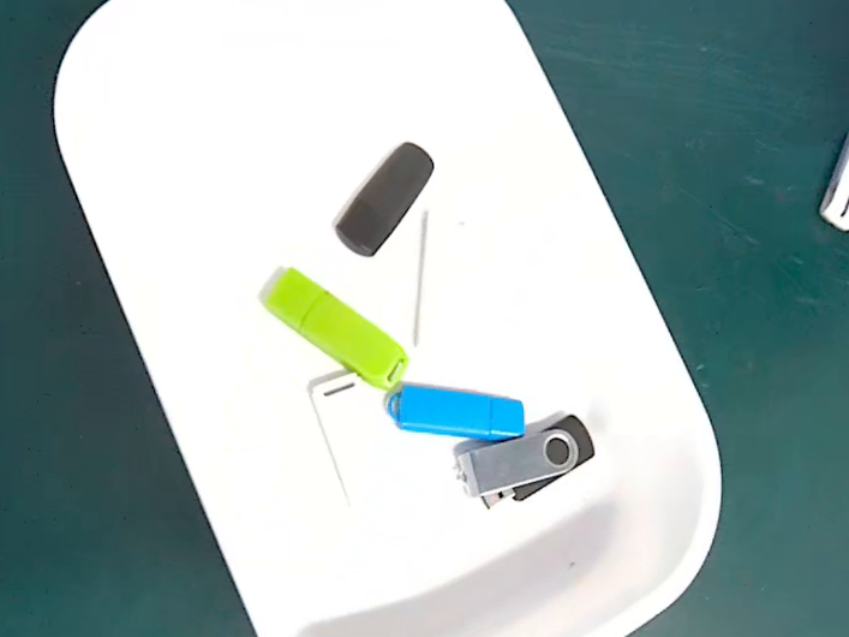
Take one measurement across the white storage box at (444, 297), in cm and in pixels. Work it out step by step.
Real size ≈ 15.7 cm
Opposite edges: (166, 416), (618, 224)
Apparent size = √((618 - 166)² + (416 - 224)²) = 491 px
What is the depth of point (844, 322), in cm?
37.5
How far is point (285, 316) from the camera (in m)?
0.298
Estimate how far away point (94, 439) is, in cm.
27.9
